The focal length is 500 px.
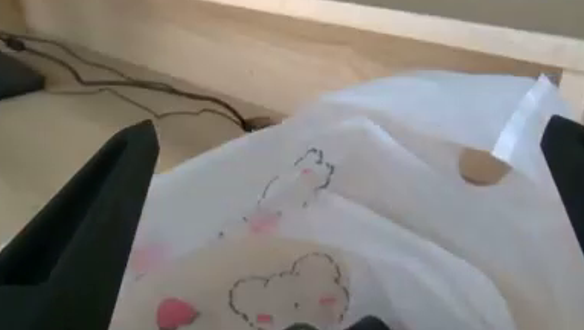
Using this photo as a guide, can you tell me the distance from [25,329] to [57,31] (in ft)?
3.296

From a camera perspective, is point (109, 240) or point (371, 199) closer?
point (109, 240)

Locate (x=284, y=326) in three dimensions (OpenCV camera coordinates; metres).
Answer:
(-0.004, 0.102, 0.317)

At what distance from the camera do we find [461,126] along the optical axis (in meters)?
0.252

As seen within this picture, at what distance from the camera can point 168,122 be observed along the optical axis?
0.651m

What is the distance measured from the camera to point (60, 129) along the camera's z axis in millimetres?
629

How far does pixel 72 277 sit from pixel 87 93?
723mm

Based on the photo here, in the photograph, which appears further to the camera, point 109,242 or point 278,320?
point 278,320

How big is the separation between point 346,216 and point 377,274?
4.3 cm

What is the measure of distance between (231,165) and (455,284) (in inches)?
5.90

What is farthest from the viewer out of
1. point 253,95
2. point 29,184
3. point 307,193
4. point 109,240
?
point 253,95

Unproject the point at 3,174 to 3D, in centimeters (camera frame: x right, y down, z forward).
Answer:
(-29.4, 1.0, 51.8)

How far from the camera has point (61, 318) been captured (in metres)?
0.075

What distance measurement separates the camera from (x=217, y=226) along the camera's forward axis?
0.904 feet

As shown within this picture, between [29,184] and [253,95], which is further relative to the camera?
[253,95]

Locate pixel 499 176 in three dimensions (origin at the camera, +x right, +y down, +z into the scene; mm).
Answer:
(117, 7, 272)

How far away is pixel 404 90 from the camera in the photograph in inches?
10.51

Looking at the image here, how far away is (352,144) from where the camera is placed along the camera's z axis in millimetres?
287

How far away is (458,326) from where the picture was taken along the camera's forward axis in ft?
0.923

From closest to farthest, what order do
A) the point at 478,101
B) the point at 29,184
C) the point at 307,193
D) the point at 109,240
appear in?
the point at 109,240
the point at 478,101
the point at 307,193
the point at 29,184

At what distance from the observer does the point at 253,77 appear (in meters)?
0.646

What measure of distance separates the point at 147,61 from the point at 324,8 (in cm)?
53.3

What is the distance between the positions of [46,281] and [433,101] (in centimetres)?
22.1
